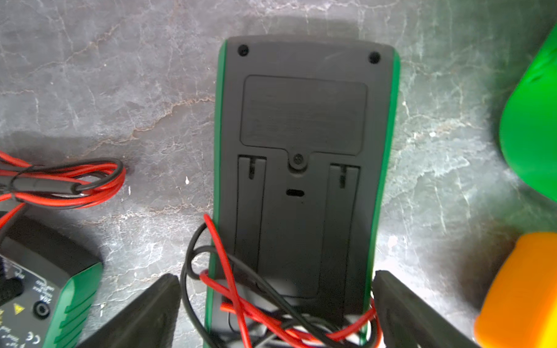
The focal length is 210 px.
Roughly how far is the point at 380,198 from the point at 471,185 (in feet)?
0.24

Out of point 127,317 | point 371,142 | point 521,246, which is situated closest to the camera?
point 127,317

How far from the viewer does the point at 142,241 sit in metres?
0.14

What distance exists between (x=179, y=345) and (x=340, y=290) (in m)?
0.12

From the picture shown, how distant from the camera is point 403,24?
0.12 metres

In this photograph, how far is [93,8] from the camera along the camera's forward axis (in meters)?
0.12

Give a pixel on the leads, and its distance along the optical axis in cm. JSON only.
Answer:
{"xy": [269, 328], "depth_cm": 9.3}

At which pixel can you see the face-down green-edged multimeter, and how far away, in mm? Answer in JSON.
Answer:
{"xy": [304, 152], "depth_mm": 93}

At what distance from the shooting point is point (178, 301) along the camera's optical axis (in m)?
0.10

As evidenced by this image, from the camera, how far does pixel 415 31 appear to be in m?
0.12

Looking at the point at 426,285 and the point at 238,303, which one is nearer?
the point at 238,303

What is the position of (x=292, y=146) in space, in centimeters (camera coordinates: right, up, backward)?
(0.6, 1.2, -9.4)

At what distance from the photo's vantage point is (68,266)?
0.398ft

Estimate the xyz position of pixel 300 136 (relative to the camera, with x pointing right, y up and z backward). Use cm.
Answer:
(1.0, 1.6, -9.3)

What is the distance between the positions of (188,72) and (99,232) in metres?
0.12

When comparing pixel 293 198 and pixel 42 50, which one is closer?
pixel 293 198

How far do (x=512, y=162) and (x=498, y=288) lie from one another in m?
0.06

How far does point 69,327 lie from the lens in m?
0.13

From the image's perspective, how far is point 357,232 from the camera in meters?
0.10

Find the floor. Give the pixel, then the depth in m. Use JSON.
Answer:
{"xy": [109, 89], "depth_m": 0.128}
